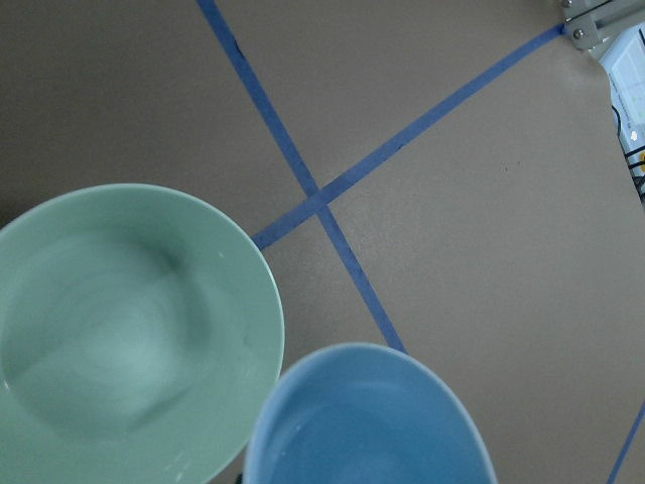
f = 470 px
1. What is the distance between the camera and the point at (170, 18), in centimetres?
Depth: 23.4cm.
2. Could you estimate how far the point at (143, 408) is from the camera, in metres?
About 0.204m.
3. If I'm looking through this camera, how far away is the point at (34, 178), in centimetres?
I'd estimate 19.3cm.
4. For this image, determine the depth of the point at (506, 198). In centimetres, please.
Estimated at 38.3cm.
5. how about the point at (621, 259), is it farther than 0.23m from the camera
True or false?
true
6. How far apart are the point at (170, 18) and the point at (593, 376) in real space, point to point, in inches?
Roughly 17.8in.
